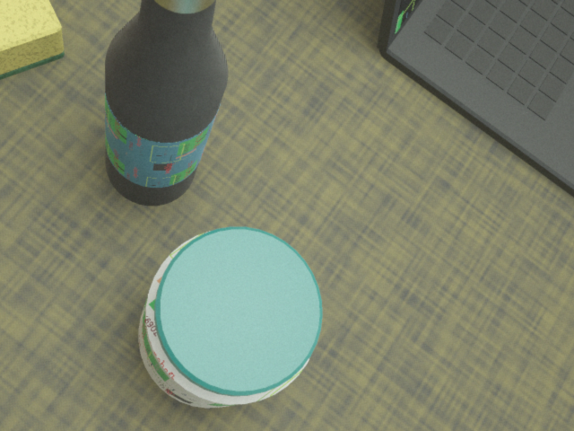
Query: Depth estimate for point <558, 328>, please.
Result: Approximately 20.5 in
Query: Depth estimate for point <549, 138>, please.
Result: Approximately 21.6 in
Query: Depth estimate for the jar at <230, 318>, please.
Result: Approximately 13.8 in
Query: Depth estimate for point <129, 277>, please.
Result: Approximately 18.2 in
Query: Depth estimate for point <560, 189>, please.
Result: Approximately 21.8 in
